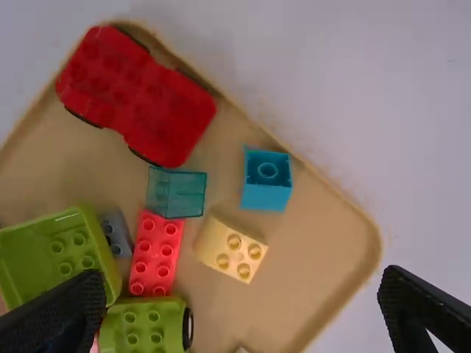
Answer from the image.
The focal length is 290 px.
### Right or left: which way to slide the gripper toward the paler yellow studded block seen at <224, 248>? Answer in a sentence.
In this image, the paler yellow studded block seen at <224, 248> sits on the gripper's left.

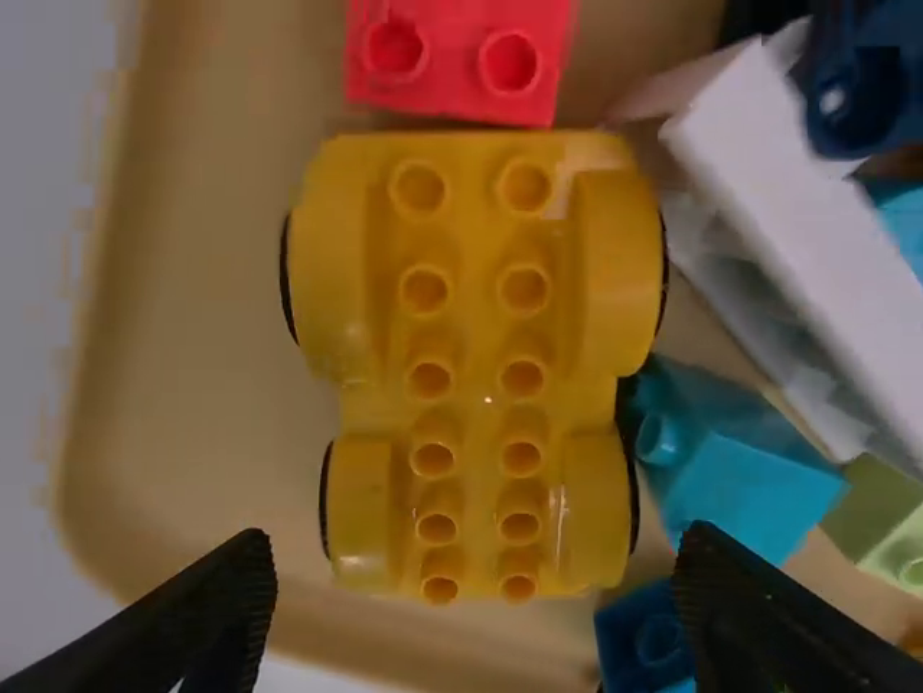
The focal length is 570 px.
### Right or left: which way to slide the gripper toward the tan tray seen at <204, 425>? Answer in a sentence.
In this image, the tan tray seen at <204, 425> sits on the gripper's left.

